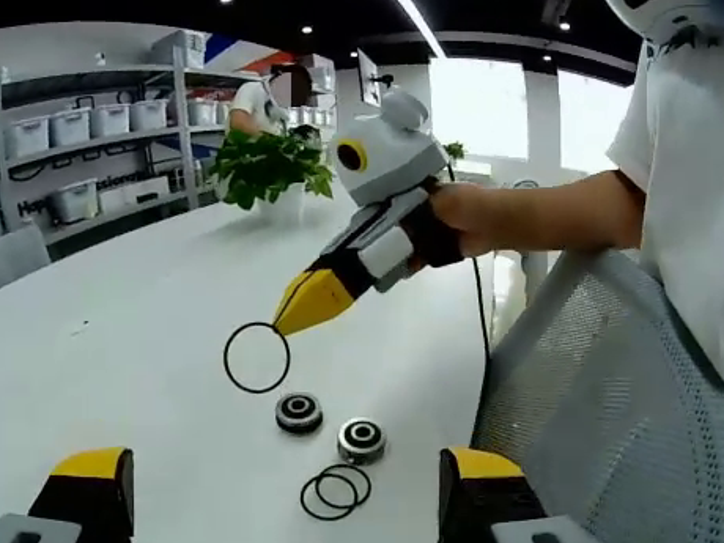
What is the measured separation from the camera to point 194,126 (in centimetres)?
232.0

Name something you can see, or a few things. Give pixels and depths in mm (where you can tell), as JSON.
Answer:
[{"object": "loose rings", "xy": [336, 491]}, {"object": "held ring", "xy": [255, 359]}, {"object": "green plant", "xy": [268, 166], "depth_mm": 857}]

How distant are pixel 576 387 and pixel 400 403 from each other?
17.5 centimetres

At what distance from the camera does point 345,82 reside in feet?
17.71

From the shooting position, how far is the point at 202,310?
47.7 cm

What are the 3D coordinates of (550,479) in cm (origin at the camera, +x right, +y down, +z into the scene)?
(14.0, 13.6, 17.2)

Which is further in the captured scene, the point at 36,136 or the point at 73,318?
the point at 36,136

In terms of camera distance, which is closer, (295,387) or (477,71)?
(295,387)

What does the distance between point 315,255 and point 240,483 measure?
0.54 meters

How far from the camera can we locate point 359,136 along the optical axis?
22.7 centimetres

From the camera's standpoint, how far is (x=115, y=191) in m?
1.96

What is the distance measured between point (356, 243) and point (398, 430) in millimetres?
180

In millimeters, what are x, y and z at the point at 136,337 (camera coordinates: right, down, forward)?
(-324, 92, 394)

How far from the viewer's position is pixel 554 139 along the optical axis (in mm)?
4723

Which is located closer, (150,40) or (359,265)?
(359,265)

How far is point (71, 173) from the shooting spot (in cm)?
179.9

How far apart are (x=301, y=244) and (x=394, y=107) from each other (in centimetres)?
59.4

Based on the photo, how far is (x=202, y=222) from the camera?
1.05 metres
